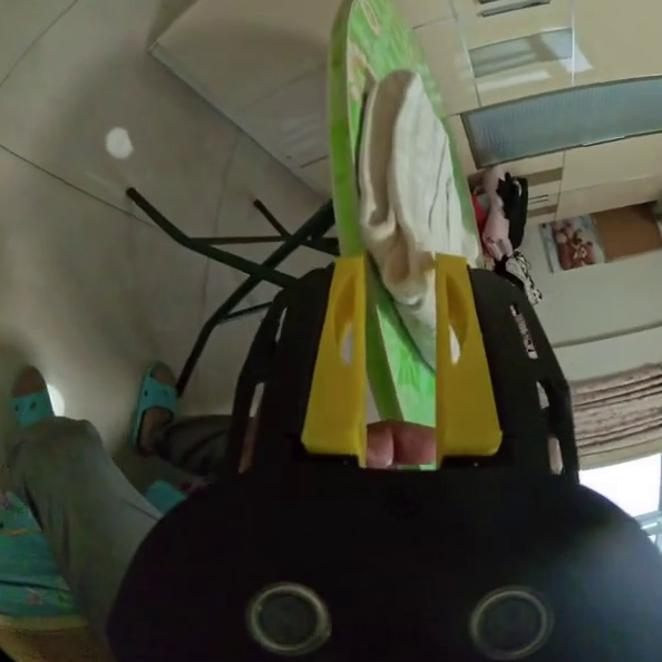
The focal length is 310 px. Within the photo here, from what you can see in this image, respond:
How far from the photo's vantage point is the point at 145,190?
2.888 ft

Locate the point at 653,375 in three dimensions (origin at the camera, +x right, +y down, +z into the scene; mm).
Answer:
(2305, 493, 1515)

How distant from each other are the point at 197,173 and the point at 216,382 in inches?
30.85

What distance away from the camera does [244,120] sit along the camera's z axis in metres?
1.153

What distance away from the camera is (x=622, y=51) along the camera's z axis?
505 millimetres

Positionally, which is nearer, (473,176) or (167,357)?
(167,357)

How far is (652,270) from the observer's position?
168.5 cm

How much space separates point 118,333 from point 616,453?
10.252ft

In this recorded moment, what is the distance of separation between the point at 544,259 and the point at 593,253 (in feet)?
1.505

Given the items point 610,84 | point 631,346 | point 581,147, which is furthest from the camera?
point 631,346

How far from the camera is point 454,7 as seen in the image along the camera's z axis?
56.7cm

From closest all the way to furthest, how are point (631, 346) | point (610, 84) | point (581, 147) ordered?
point (610, 84) < point (581, 147) < point (631, 346)

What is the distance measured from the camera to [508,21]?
57.1 cm

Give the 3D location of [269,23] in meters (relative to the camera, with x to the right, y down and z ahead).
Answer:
(-0.258, -0.950, 0.681)

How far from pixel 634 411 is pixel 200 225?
2917 mm

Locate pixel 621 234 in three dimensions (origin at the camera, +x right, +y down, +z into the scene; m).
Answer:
(2.474, -0.704, 1.823)

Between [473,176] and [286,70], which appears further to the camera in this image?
[473,176]

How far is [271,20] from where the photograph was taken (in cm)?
66.9

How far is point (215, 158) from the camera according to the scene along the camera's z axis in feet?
3.678

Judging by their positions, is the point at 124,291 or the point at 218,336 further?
the point at 218,336

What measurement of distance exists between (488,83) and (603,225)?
6.662 ft

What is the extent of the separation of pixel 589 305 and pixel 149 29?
3.300m

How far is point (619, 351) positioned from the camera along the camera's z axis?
180.4cm
